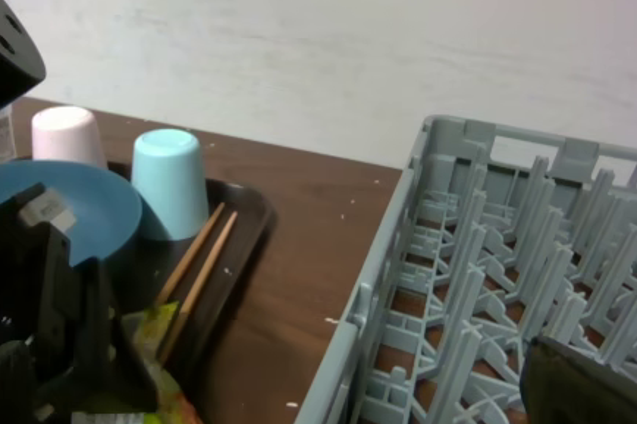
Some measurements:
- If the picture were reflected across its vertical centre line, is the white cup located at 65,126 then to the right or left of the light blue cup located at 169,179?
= right
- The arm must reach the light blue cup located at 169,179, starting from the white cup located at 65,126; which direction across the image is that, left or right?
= right
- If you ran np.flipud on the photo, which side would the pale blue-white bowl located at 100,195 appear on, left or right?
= left
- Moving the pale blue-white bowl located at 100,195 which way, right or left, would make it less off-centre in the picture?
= right
